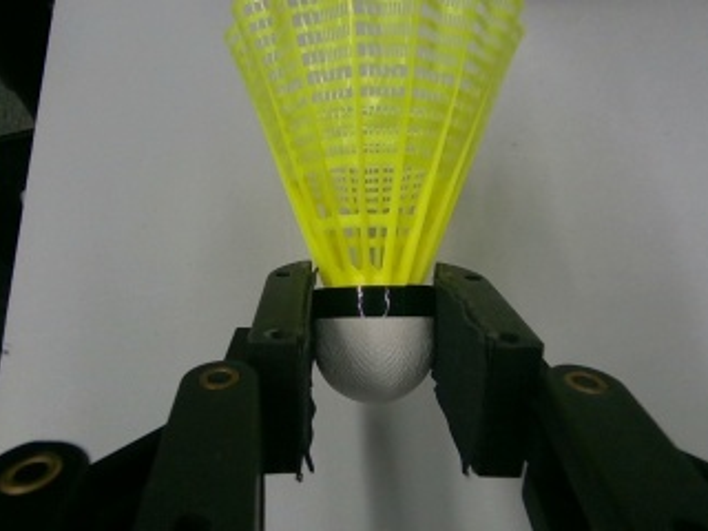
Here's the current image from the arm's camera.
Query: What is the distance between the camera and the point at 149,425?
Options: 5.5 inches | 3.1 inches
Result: 5.5 inches
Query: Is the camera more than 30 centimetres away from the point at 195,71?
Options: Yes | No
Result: No
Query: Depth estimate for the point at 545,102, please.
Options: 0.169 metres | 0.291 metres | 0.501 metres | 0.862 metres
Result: 0.169 metres
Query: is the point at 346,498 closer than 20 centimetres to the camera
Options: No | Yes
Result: Yes
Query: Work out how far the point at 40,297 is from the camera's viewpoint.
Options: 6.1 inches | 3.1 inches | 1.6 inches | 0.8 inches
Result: 6.1 inches
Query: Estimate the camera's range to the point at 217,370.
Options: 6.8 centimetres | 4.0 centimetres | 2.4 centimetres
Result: 6.8 centimetres
